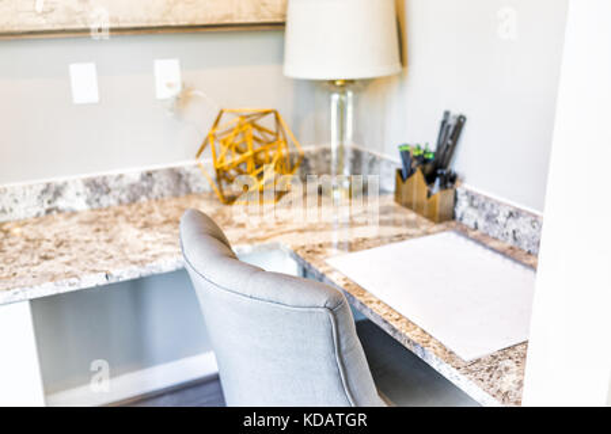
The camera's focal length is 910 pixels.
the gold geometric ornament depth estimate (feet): 7
